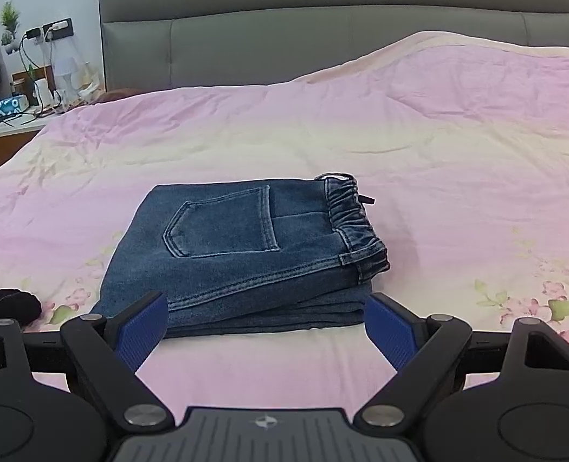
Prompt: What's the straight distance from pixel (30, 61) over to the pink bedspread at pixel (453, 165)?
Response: 180.5 centimetres

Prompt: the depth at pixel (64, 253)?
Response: 50.7 centimetres

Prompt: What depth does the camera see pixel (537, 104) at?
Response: 82.7 centimetres

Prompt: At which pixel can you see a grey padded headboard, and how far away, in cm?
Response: (340, 19), 115.9 centimetres

